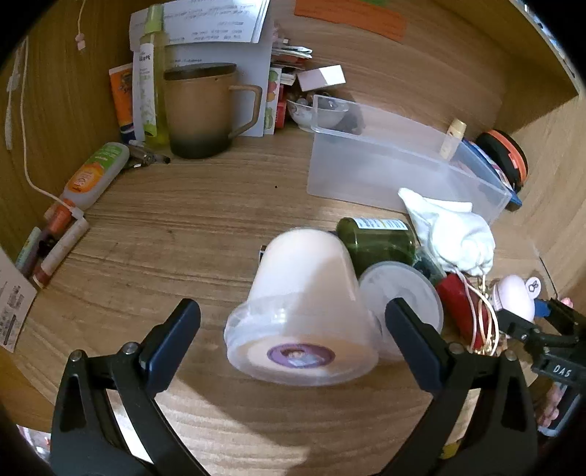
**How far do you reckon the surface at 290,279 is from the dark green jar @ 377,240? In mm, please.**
roughly 75mm

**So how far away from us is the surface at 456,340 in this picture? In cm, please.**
roughly 13cm

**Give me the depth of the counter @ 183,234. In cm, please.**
roughly 17cm

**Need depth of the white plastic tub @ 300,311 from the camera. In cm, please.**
roughly 8cm

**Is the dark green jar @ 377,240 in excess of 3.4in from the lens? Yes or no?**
yes

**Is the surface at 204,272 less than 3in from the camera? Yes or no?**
no

